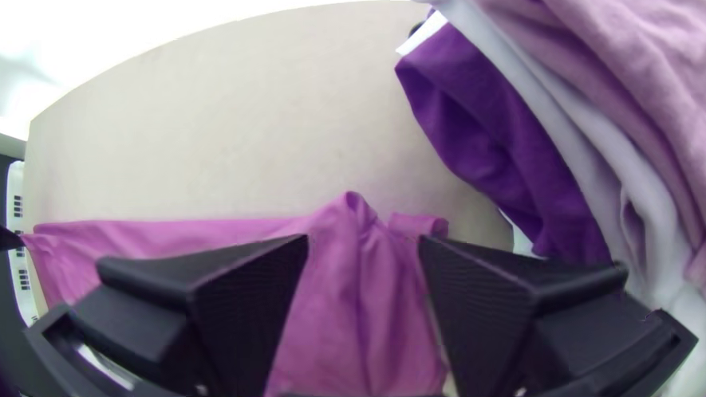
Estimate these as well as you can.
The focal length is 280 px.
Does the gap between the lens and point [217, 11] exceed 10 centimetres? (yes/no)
Yes

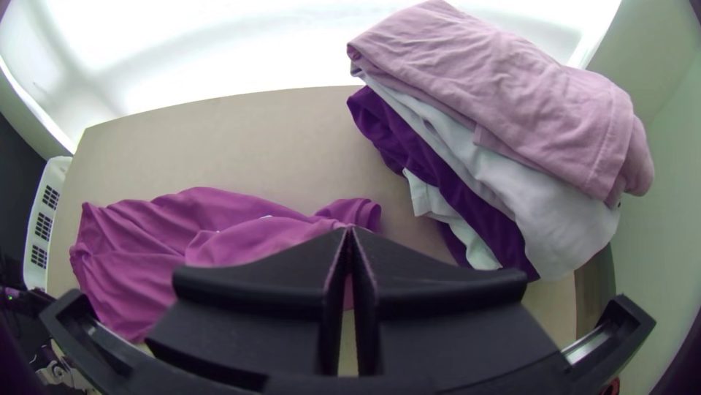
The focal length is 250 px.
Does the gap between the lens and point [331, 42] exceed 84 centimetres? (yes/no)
No

